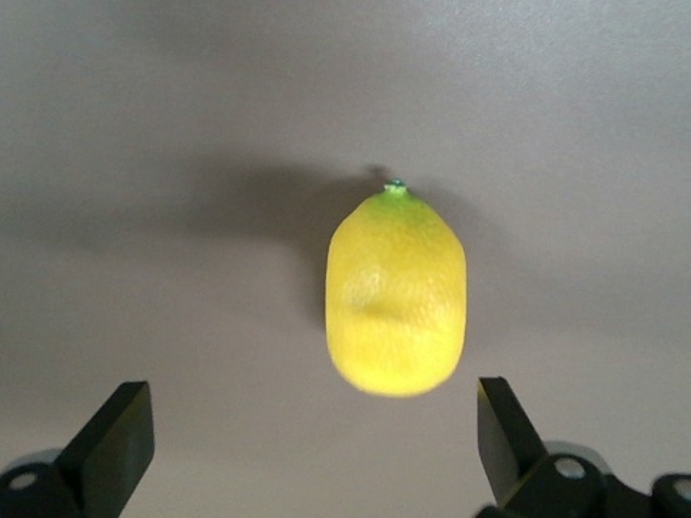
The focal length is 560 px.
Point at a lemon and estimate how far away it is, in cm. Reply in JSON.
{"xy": [395, 259], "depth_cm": 19.9}
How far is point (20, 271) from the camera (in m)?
0.27
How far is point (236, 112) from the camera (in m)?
0.23
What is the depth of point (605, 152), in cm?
23.5
